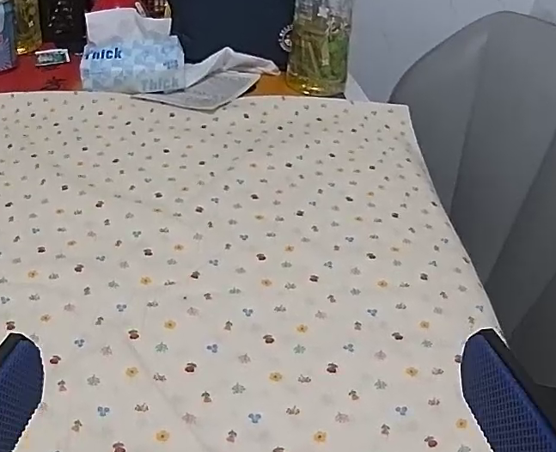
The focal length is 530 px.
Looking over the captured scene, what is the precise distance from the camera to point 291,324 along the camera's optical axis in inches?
14.44

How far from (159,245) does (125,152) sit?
0.169 m

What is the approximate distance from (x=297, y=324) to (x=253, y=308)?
0.113 ft

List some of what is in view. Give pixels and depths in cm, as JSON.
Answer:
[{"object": "flowered tablecloth", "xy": [162, 242], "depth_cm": 42.6}]

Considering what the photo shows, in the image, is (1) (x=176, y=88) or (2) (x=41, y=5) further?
(2) (x=41, y=5)

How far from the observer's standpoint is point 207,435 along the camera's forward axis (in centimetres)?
28.6

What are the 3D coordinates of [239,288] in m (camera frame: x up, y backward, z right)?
(-0.046, -0.392, -0.029)

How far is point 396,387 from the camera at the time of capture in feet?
1.070

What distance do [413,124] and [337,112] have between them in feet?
0.526

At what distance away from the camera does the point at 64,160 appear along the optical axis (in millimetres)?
524

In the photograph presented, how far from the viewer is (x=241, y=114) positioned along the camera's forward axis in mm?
647

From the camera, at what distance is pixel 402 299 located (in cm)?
39.6

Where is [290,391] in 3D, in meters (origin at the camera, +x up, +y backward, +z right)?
(-0.103, -0.319, 0.008)

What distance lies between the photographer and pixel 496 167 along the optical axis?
0.731m

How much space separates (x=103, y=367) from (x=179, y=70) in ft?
1.508

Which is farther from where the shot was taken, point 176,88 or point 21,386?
point 176,88

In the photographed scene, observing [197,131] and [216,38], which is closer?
[197,131]

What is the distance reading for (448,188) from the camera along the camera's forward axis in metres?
0.784
